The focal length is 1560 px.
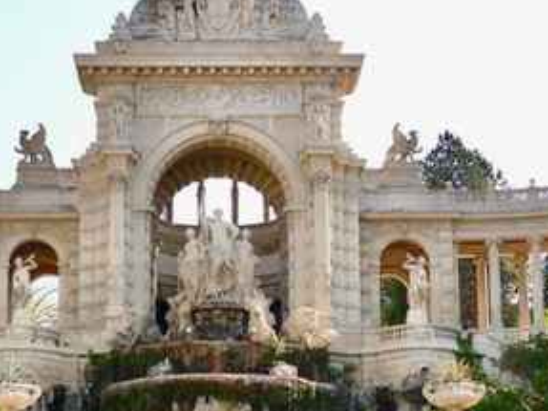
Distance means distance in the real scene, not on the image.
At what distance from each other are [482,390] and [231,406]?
1586 centimetres

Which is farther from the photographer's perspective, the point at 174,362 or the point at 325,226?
the point at 325,226

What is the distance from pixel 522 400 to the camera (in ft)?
172

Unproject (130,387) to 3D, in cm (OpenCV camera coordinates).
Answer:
(-465, 589, 5038)

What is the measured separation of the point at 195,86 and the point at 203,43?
79.6 inches

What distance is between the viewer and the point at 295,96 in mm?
70180

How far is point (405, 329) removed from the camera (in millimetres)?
62300

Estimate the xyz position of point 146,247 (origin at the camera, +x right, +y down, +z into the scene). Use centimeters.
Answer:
(-559, 183, 6793)

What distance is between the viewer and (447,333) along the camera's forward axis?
206 feet

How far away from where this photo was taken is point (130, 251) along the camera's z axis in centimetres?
6739

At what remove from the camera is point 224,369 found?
53105 mm

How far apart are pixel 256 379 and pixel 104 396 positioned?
5.27 metres

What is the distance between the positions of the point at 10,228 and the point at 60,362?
41.5 ft

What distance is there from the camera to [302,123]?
69726mm

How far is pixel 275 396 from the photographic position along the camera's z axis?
164 ft

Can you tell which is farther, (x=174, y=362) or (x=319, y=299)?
(x=319, y=299)

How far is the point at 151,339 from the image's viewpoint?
62.1m

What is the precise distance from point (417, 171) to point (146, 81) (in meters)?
13.7

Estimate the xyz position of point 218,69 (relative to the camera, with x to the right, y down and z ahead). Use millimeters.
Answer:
(-2479, -6044, 69752)

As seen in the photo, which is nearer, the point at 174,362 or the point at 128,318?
the point at 174,362

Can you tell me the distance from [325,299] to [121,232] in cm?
926
